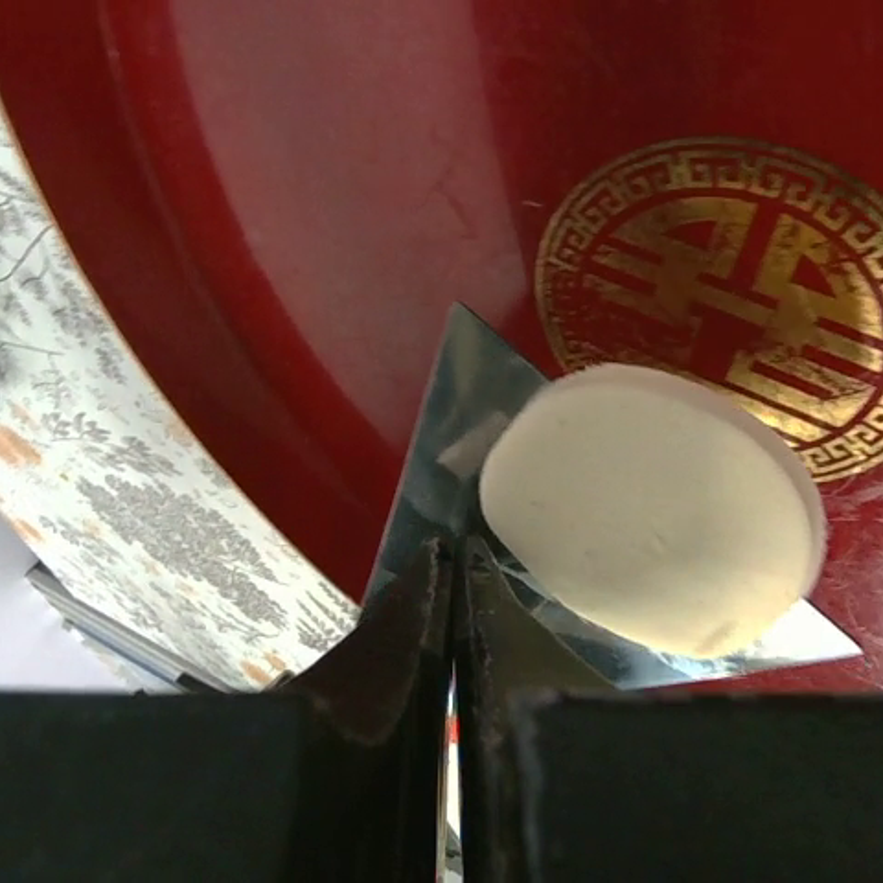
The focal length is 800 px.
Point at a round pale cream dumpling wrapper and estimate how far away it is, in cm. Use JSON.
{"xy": [650, 501], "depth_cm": 12.5}
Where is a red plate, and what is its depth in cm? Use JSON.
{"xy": [861, 206], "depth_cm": 10.8}
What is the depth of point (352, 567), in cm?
24.6
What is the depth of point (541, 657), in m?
0.09
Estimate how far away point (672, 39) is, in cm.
10.7
